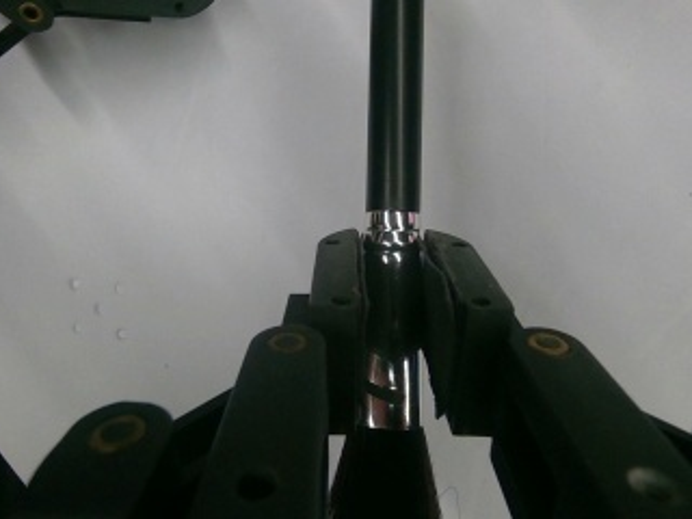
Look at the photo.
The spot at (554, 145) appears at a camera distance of 0.151 m.
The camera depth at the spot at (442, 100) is 0.151 m.
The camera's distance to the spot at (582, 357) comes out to 0.067 m.
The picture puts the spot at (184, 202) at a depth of 0.153 m.
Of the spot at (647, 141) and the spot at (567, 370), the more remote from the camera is the spot at (647, 141).
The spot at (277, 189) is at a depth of 0.153 m.
